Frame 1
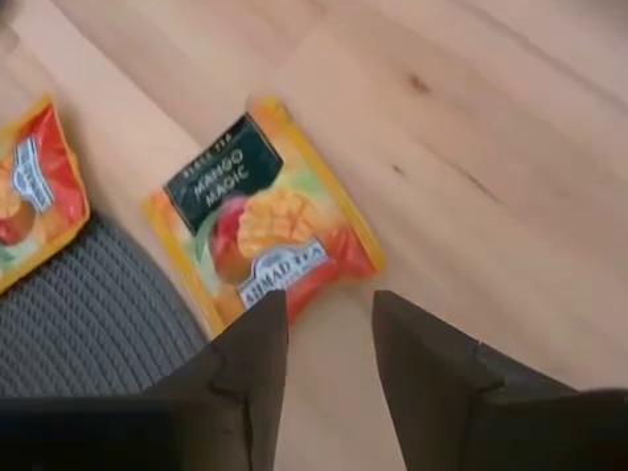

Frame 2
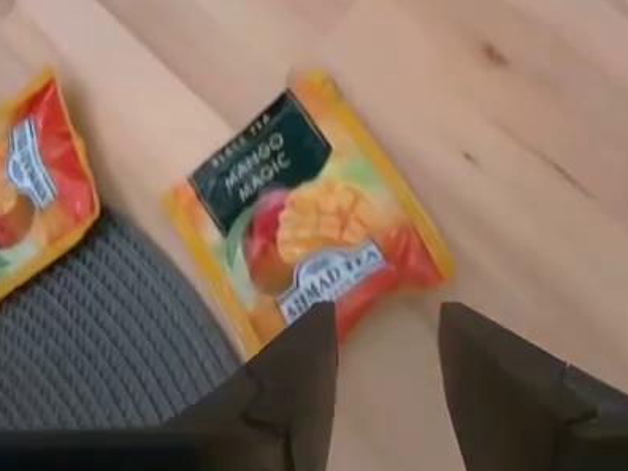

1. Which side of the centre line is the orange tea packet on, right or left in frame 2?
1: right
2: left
2: left
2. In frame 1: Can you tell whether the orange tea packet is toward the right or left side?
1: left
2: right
1: left
